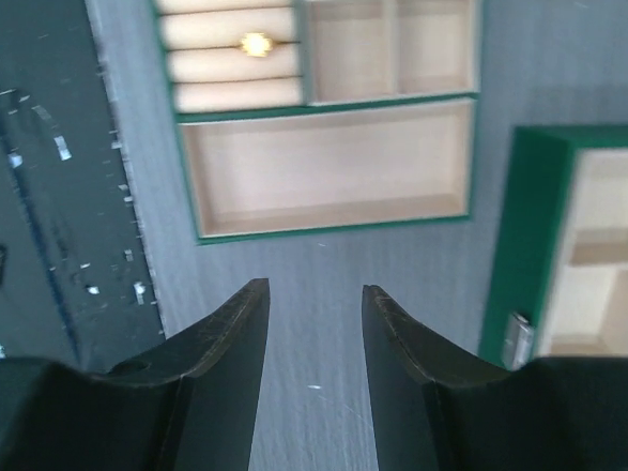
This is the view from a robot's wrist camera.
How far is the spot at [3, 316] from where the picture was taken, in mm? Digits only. 265
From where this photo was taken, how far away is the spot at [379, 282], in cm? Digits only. 27.1
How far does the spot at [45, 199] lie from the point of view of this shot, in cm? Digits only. 24.2
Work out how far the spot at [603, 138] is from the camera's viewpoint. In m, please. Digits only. 0.197
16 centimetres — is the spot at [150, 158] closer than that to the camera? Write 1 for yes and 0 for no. 0
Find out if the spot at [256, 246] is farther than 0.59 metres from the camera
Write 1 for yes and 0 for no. 0
